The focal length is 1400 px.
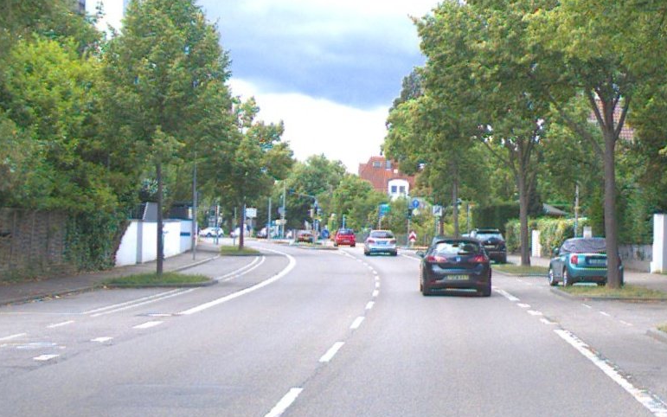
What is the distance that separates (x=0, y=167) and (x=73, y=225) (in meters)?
12.2

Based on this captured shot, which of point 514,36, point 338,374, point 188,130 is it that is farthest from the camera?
point 188,130

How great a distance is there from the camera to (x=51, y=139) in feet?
121

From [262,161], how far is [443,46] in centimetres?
4493

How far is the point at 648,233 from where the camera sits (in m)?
50.2

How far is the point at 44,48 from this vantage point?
38.9m

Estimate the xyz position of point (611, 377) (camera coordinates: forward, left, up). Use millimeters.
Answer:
(15189, -3065, -1777)

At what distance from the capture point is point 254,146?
264ft

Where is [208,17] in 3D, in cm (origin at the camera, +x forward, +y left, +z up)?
(4098, 355, 522)

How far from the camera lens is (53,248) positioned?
39834mm

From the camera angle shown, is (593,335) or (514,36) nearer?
(593,335)

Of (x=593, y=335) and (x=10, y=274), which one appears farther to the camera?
(x=10, y=274)

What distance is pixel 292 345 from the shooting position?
1917cm

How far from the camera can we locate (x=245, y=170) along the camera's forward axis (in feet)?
266

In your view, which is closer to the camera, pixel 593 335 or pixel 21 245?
pixel 593 335

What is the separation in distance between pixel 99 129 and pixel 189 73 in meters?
3.66

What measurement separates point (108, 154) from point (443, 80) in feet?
46.8

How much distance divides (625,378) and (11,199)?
69.8ft

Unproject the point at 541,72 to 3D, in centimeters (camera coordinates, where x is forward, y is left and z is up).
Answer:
(3736, -561, 352)

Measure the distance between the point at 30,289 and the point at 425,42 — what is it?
11.5m

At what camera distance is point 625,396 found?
43.2ft

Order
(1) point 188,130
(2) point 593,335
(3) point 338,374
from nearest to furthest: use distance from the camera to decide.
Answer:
(3) point 338,374
(2) point 593,335
(1) point 188,130

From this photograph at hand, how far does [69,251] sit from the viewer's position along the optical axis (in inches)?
1647
